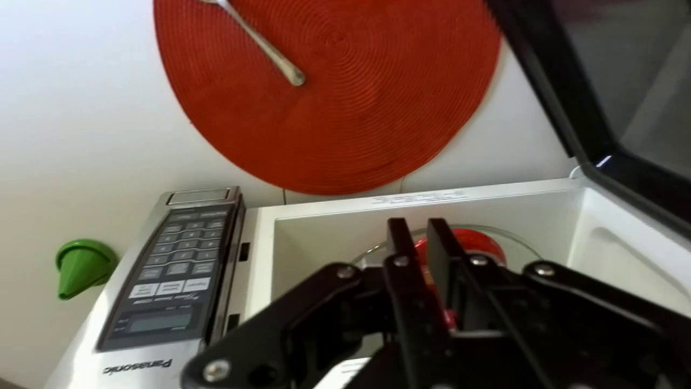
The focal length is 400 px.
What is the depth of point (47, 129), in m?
0.434
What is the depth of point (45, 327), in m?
0.553
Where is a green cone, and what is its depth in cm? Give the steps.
Position in the image: (85, 267)
Edge pixels: (72, 241), (92, 286)
Apparent size = sqrt((92 - 72)**2 + (286 - 241)**2) = 49 px
True size ~ 6.3 cm
Distance from the camera = focal length * true size / apparent size = 400 * 6.3 / 49 = 51.4 cm
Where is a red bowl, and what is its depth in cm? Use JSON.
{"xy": [480, 243], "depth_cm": 45.3}
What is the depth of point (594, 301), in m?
0.105
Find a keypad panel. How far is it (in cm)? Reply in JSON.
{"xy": [181, 259], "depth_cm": 34.1}
